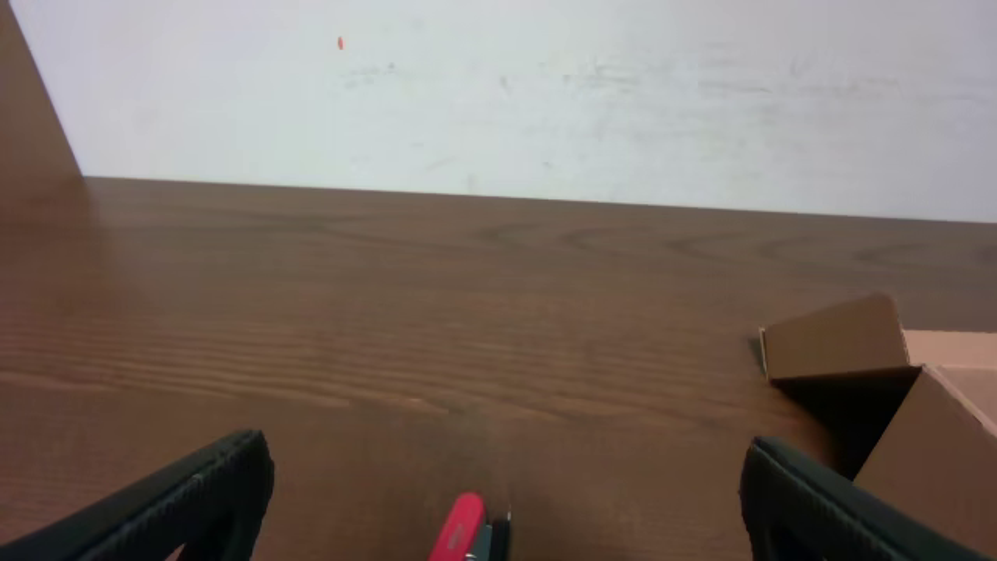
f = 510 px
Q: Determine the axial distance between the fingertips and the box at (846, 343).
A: Roughly 167 mm
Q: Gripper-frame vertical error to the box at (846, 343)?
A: Down: 83 mm
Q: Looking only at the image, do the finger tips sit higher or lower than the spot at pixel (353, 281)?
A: Lower
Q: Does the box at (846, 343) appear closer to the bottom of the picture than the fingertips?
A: No
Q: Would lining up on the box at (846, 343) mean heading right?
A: Yes
